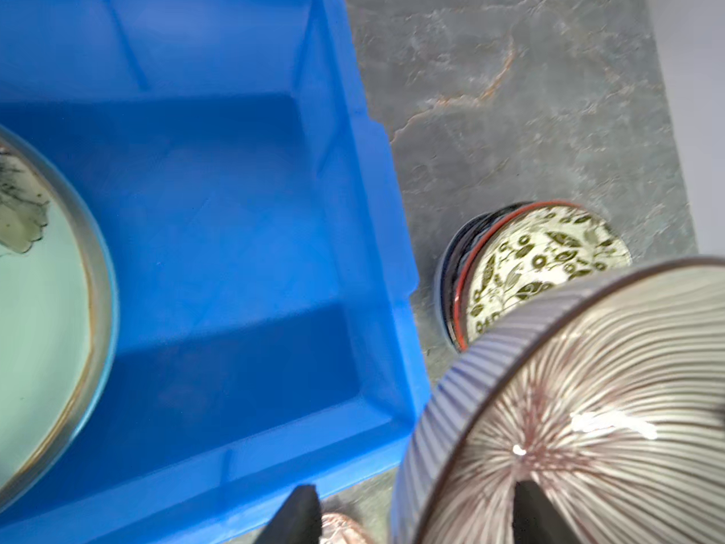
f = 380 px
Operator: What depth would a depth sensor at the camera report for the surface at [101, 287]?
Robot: ~8.4 inches.
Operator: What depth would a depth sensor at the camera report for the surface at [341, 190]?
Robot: ~9.5 inches.
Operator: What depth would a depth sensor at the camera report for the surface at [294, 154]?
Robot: ~11.4 inches.
